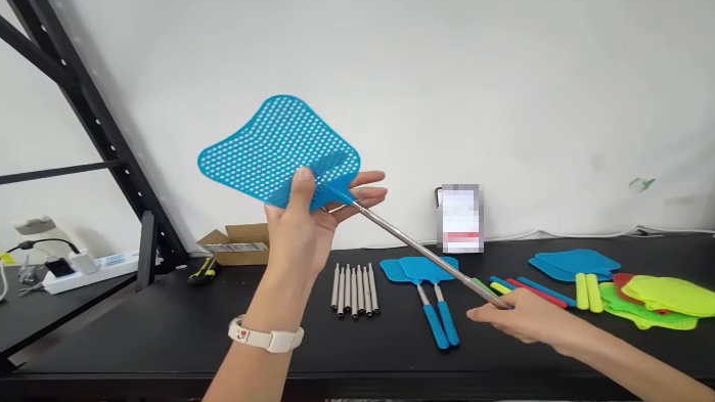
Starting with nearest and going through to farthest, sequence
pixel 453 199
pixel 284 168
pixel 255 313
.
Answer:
pixel 255 313 → pixel 284 168 → pixel 453 199

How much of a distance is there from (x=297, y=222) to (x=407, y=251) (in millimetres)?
432

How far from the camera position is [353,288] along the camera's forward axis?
1.656 ft

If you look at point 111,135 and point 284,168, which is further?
point 111,135

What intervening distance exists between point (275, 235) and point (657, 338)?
17.10 inches

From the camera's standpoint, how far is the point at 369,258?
62.3 cm

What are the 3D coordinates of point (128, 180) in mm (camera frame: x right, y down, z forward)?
(-458, -50, 695)

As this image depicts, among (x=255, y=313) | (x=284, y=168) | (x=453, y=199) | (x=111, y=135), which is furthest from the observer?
(x=111, y=135)

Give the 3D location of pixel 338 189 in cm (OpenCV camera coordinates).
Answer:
(-1.5, -1.1, 26.7)

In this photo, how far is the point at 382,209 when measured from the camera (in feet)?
2.145

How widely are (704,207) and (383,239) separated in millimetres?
607

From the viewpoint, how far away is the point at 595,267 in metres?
0.476

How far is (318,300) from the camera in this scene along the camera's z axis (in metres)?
0.484

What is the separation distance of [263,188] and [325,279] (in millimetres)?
360

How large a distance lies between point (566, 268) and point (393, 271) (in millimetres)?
278

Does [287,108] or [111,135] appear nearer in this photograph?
[287,108]

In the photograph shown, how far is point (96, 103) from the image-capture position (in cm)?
63.8

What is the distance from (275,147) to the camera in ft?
0.868

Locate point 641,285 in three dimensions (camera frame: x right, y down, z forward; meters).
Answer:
(0.384, 0.150, 0.404)

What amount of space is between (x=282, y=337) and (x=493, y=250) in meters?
0.511

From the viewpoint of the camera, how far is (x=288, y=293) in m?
0.237

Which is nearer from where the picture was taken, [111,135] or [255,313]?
[255,313]

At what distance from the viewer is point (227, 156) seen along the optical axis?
25.8 cm
